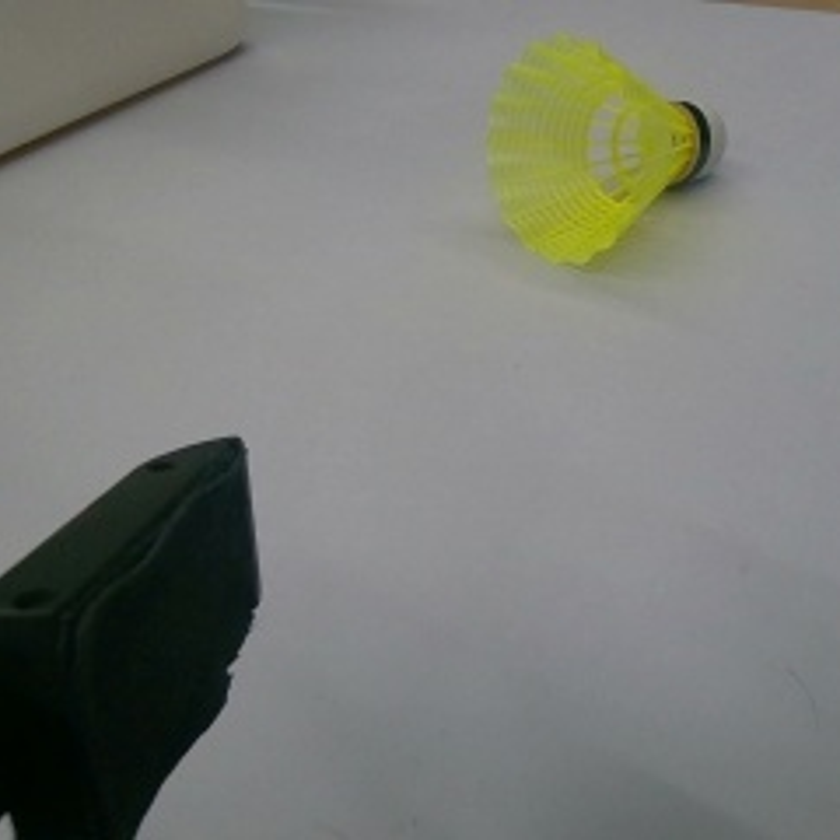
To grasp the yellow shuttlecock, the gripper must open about 0.060m.
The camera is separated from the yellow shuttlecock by 0.260m.
